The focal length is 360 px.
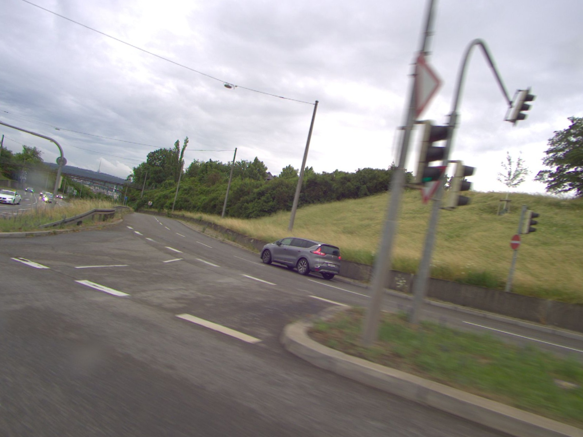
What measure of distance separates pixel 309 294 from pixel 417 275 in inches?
304

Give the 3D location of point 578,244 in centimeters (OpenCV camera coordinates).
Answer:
(1384, 120, 1701)

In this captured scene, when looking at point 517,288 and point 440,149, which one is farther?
point 517,288

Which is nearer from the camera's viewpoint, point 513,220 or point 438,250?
point 438,250

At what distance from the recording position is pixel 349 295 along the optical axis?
11.1m

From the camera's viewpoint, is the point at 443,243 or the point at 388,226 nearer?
the point at 388,226

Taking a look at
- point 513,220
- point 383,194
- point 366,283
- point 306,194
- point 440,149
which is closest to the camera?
point 440,149

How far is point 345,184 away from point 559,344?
35.2m

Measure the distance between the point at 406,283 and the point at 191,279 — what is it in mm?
10166

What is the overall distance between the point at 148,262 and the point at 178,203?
225ft

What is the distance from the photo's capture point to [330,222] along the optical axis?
3092 cm

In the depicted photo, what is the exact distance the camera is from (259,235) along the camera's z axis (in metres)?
26.4

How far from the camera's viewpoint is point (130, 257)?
1145 centimetres

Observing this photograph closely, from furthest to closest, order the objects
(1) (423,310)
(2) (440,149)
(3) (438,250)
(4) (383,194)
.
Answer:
(4) (383,194), (3) (438,250), (1) (423,310), (2) (440,149)

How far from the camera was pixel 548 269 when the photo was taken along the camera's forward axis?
570 inches

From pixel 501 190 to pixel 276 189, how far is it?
26557mm

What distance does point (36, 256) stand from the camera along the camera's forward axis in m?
9.57

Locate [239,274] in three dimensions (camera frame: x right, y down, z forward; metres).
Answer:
(-1.66, 1.71, 11.42)

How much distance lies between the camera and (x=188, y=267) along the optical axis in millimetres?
11004

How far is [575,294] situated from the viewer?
38.8 feet

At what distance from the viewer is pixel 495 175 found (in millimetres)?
25591

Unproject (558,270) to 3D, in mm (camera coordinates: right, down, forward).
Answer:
(10148, 1903, 13413)

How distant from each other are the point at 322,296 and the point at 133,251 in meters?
7.43
